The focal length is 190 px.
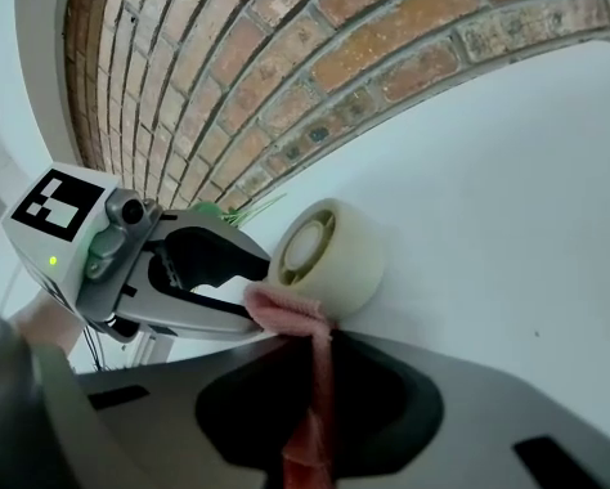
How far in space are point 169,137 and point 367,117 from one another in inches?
16.75

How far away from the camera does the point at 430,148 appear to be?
0.453ft

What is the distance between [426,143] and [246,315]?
20.6cm

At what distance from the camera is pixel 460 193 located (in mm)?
99

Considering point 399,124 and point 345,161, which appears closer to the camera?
point 399,124

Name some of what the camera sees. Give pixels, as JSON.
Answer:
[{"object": "pink cloth", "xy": [308, 422]}]

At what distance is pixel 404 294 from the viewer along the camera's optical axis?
0.097m

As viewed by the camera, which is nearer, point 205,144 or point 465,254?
point 465,254

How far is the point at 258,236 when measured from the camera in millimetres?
322

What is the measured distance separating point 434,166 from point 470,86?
0.143 m

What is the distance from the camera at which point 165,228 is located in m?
0.142

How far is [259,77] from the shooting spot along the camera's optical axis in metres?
0.223

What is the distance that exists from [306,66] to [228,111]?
0.519 feet

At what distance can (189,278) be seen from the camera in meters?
0.178

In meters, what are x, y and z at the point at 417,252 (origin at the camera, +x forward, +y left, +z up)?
(0.104, -0.066, -0.006)

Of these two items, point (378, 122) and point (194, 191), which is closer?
point (378, 122)

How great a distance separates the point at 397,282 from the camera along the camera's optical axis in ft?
0.342

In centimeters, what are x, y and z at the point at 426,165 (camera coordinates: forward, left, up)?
(13.3, -9.9, 6.4)
